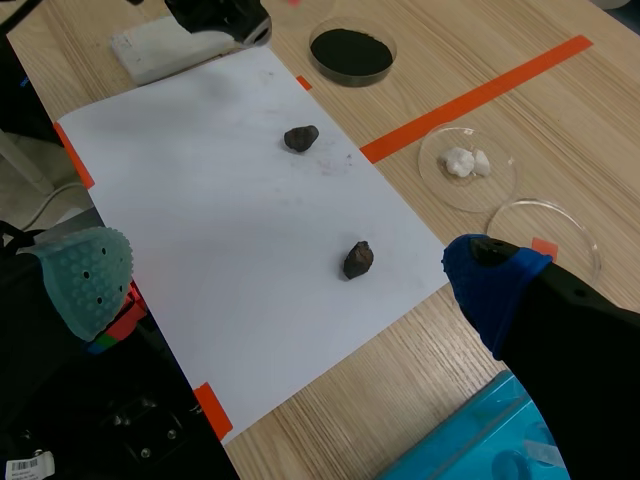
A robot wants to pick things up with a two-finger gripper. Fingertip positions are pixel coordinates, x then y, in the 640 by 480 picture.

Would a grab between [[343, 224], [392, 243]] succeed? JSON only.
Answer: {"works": false, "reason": "misses"}

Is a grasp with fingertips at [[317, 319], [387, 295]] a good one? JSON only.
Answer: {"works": false, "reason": "misses"}

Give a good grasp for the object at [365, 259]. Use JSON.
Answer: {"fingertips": [[332, 254], [383, 274]]}

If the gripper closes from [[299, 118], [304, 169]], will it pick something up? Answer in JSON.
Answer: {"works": true}

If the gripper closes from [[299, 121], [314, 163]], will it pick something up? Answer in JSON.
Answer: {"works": true}

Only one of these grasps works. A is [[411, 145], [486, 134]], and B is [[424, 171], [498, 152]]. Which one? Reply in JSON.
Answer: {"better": "B", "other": "misses"}

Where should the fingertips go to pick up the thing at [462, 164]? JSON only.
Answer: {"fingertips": [[448, 135], [480, 195]]}

